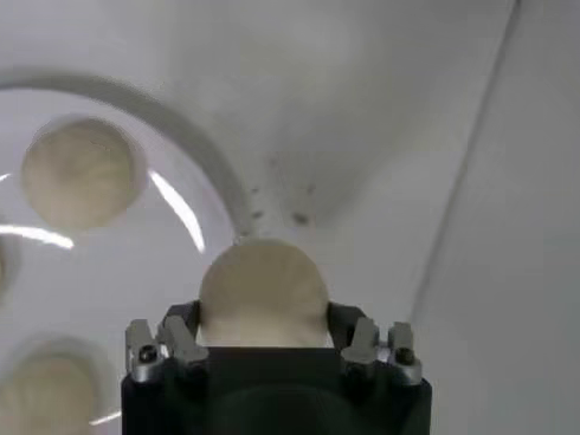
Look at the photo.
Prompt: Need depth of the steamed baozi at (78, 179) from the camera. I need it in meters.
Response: Approximately 0.346 meters.

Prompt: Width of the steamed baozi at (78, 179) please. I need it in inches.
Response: 3.7 inches or so.

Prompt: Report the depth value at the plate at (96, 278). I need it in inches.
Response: 14.3 inches.

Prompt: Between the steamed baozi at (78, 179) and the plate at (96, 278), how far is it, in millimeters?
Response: The distance is about 94 millimeters.

